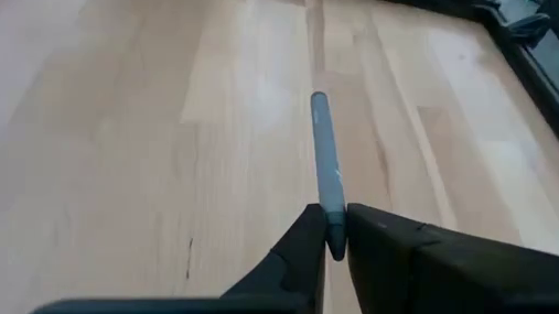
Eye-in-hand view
### what depth is the thin grey stick located at (326, 161) at
Tell me briefly.
12.8 centimeters, roughly.

### what depth is the point at (169, 220) at
Tell me briefly.
19.9 centimeters, roughly.

### what depth is the point at (268, 89) at
Tell me briefly.
28.3 centimeters, roughly.

### what depth is the point at (429, 250) at
Tell me briefly.
6.1 centimeters, roughly.

